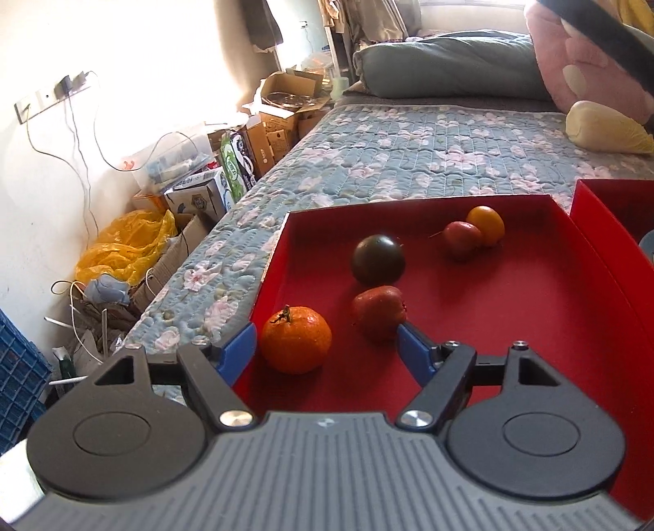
> A horizontal line sweeps down the photo from the top edge. Which of the orange mandarin at 296,339 or the small orange fruit at 487,225 does it touch first?
the small orange fruit
> Which half of the frame is the better place to drop a tool that must not touch the small red fruit at 462,239, right or left?
left
> Consider two statements: the small orange fruit at 487,225 is to the right of the dark tomato at 378,259, and the small orange fruit at 487,225 is to the left of the dark tomato at 378,259. Which statement fails, the first claim or the second claim?
the second claim
> If a person has spotted the small orange fruit at 487,225, is looking leftward in the picture the right advice for finding the orange mandarin at 296,339?
yes
